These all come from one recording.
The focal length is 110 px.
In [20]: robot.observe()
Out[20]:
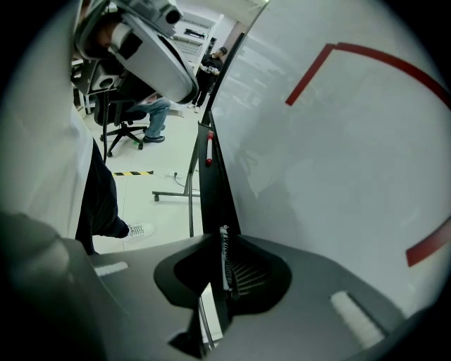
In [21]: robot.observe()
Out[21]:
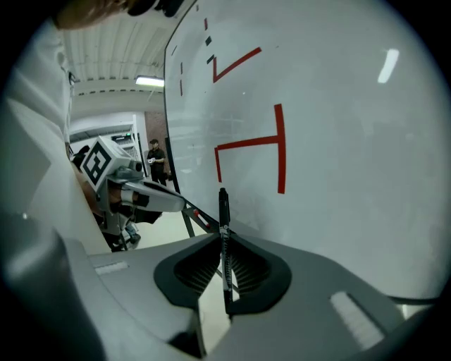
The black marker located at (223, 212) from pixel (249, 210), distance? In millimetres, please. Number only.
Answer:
92
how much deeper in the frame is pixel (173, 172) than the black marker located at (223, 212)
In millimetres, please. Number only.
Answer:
393
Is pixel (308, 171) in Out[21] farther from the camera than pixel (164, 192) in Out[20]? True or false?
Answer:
False.
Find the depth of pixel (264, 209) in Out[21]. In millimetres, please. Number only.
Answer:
176
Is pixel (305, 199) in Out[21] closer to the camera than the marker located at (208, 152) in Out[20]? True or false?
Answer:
True.
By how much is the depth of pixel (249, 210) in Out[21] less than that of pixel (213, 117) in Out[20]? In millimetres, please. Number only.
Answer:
121
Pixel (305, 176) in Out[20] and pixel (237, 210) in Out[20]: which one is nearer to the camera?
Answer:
pixel (305, 176) in Out[20]
